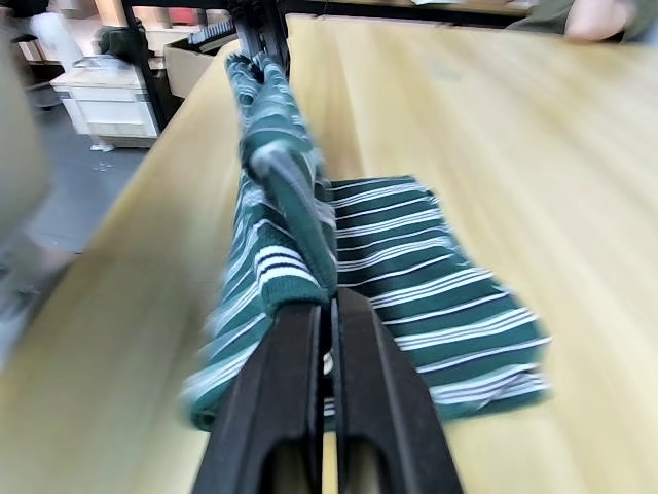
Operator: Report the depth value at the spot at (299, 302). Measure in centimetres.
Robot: It's about 8.5 cm away.
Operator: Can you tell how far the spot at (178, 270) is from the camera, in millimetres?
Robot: Looks like 227 mm.
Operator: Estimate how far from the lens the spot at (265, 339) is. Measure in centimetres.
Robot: Its depth is about 7.1 cm.
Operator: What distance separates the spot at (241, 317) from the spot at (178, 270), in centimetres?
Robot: The distance is about 9.5 cm.
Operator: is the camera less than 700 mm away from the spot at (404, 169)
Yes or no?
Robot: yes
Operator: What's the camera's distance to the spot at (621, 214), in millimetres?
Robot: That's 286 mm.
